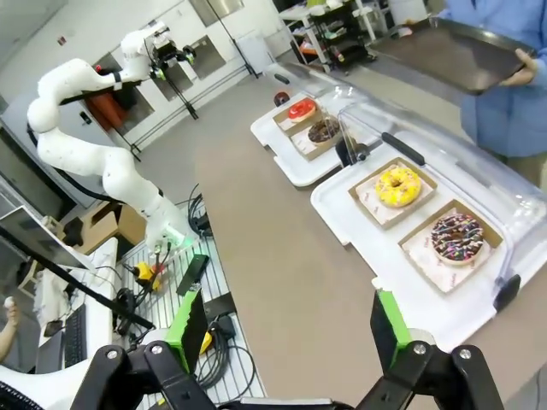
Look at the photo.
Seen from the camera, of pixel (x=211, y=313) and pixel (x=258, y=90) the further one is pixel (x=258, y=90).
Along the camera's viewing axis, pixel (x=330, y=57) is 121.6 inches out.
Pixel (x=216, y=144) is at a depth of 45.5 inches.
Seen from the camera, pixel (x=26, y=330) lies further off than pixel (x=175, y=208) by about 35.4 inches.
Taking depth into account, pixel (x=330, y=57) and pixel (x=211, y=313) are 122.6 inches apart.
From the viewpoint of this photo, pixel (x=99, y=383) is 3.1 inches away.
Straight-line distance, pixel (x=258, y=90) to pixel (x=99, y=383): 146.3 inches.
